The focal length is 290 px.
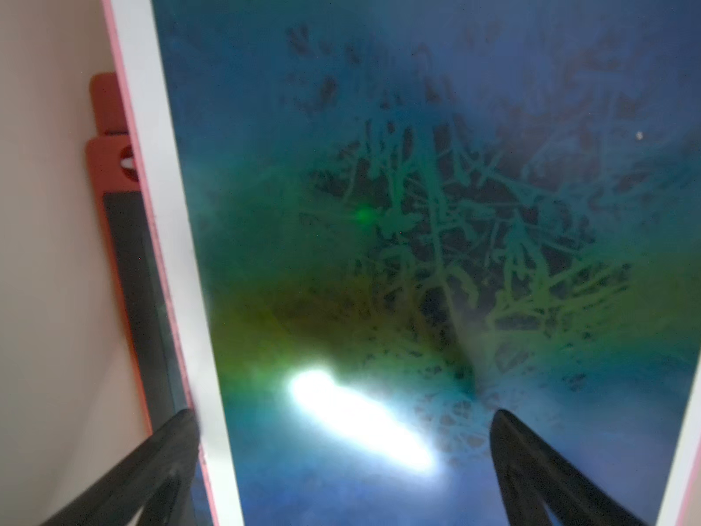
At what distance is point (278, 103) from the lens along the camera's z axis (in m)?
0.079

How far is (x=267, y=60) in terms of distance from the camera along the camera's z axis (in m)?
0.076

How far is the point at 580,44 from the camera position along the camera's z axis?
0.258 feet

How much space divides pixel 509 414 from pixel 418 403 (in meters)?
0.040

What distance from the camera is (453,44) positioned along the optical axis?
7.6 centimetres

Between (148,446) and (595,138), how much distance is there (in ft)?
0.473

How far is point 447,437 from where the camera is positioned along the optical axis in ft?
0.419

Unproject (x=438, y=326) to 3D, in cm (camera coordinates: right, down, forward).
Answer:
(3.4, 2.3, 11.4)

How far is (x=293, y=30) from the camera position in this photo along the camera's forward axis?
71 mm

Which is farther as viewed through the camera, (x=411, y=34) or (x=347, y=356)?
(x=347, y=356)

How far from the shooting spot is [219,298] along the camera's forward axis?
104 mm

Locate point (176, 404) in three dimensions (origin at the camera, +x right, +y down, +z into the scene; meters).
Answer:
(-0.073, 0.056, 0.124)

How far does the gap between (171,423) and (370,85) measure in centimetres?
10.2

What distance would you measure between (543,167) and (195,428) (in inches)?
5.05

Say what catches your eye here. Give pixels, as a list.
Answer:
- orange-framed dark slate (125,254)
- box wall (25,228)

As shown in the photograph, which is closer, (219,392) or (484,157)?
(484,157)

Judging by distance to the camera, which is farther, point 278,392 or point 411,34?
point 278,392

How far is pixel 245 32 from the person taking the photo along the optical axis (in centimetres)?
7.3
